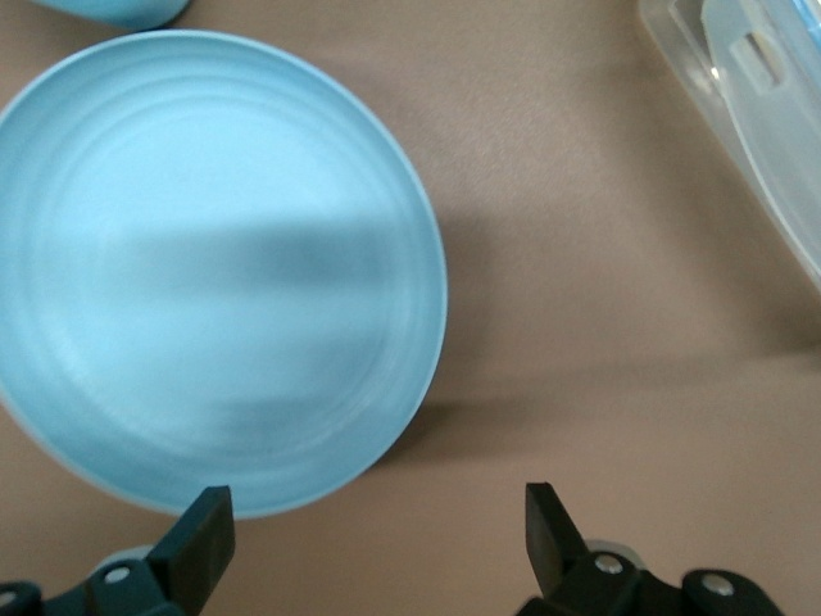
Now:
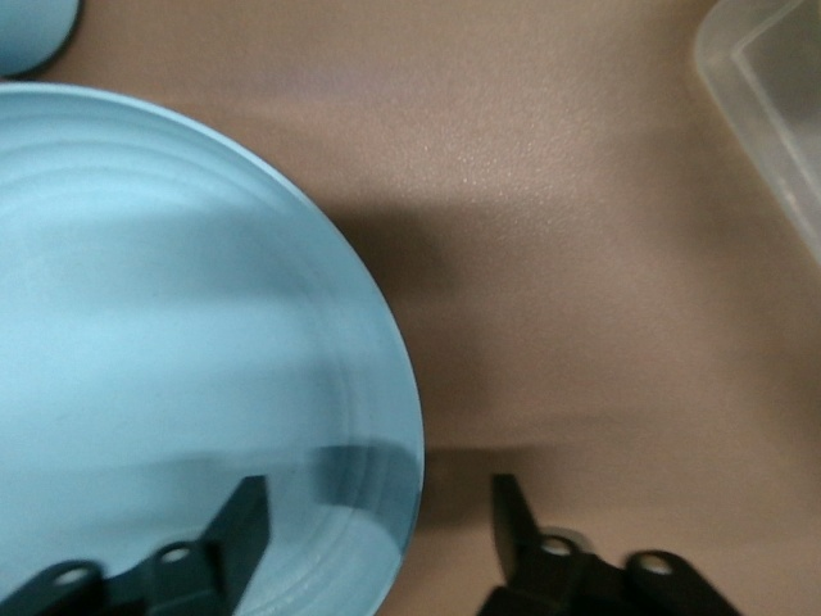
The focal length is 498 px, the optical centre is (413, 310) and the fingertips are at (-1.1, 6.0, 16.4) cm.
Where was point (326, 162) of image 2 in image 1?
[373, 90]
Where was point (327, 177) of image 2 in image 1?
[375, 102]
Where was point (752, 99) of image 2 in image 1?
[682, 39]
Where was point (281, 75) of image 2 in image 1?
[341, 26]
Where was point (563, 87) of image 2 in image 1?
[545, 34]
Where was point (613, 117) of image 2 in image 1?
[582, 55]
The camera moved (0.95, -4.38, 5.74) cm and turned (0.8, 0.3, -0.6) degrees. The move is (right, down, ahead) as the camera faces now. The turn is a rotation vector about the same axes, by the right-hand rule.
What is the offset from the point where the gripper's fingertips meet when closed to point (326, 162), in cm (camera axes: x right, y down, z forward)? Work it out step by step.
In image 1: (373, 90)
Lens distortion: small
Corrected for the turn = (373, 90) rotated by (-0.8, -0.3, 0.6) degrees = (373, 98)
Parallax in y = 98 - 162 = -64 px
Pixels from centre = 98 - 310 = -212 px
Depth = (focal length * move down - pixels from centre * move ahead) / parallax = (498 * (-4.38) - (-212) * 5.74) / (-64) = (-2181.24 - (-1216.88)) / (-64) = -964.36 / (-64) = 15.1 cm
Right of the camera = (x - centre x) * depth / focal length = (326 - 413) * 15.1 / 498 = -2.6 cm
Down from the camera = (y - centre y) * depth / focal length = (162 - 310) * 15.1 / 498 = -4.5 cm
From the fingertips = (right, down, depth) - fingertips = (-2.6, -4.5, 15.1) - (-1.1, 6.0, 16.4) = (-1.5, -10.5, -1.3) cm
Between the fingers? no
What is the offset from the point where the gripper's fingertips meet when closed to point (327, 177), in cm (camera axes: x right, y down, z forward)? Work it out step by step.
In image 1: (375, 102)
Lens distortion: small
Corrected for the turn = (375, 102) rotated by (-0.8, -0.3, 0.6) degrees = (375, 110)
Parallax in y = 110 - 177 = -67 px
Pixels from centre = 110 - 310 = -200 px
Depth = (focal length * move down - pixels from centre * move ahead) / parallax = (498 * (-4.38) - (-200) * 5.74) / (-67) = (-2181.24 - (-1148)) / (-67) = -1033.24 / (-67) = 15.4 cm
Right of the camera = (x - centre x) * depth / focal length = (327 - 413) * 15.4 / 498 = -2.7 cm
Down from the camera = (y - centre y) * depth / focal length = (177 - 310) * 15.4 / 498 = -4.1 cm
From the fingertips = (right, down, depth) - fingertips = (-2.7, -4.1, 15.4) - (-1.1, 6.0, 16.4) = (-1.6, -10.1, -1.0) cm
Between the fingers? no
